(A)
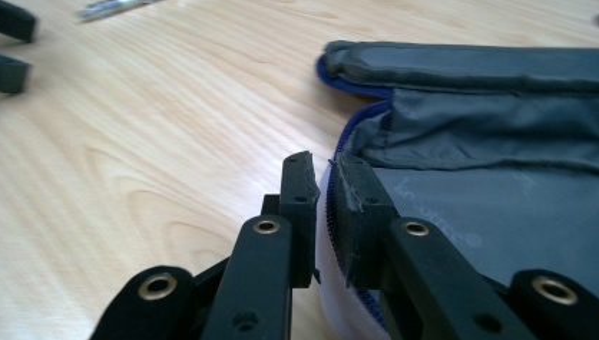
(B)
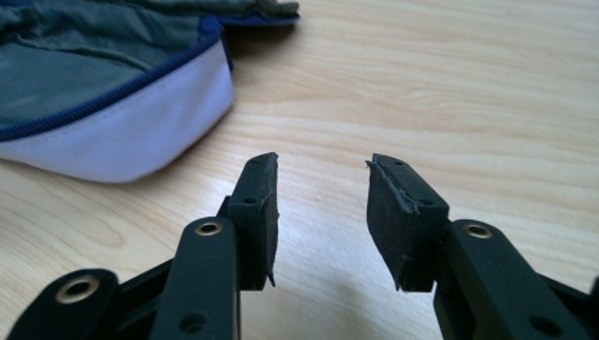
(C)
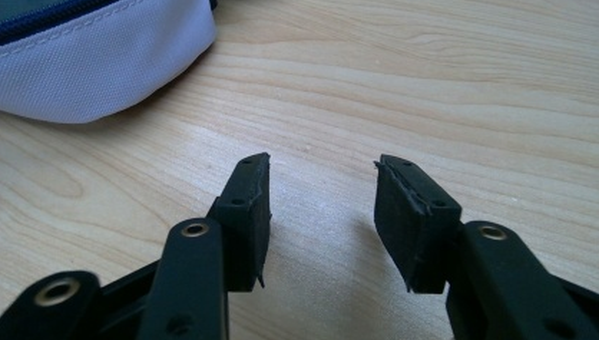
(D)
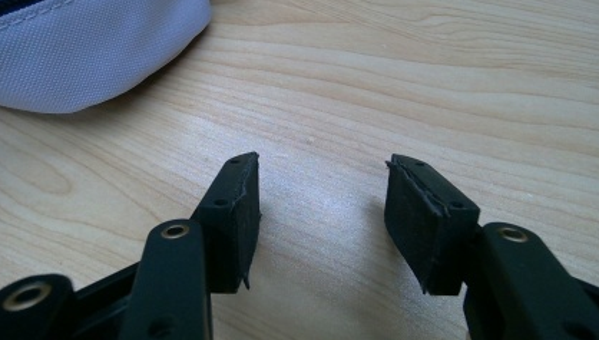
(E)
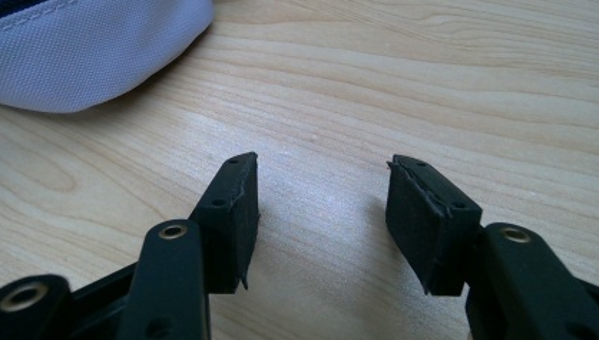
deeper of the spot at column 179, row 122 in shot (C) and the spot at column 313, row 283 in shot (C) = spot at column 179, row 122 in shot (C)
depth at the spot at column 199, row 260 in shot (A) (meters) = 0.142
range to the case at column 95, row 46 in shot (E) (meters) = 0.102
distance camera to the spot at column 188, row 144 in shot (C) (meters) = 0.134
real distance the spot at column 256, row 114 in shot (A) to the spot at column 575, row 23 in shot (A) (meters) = 0.299
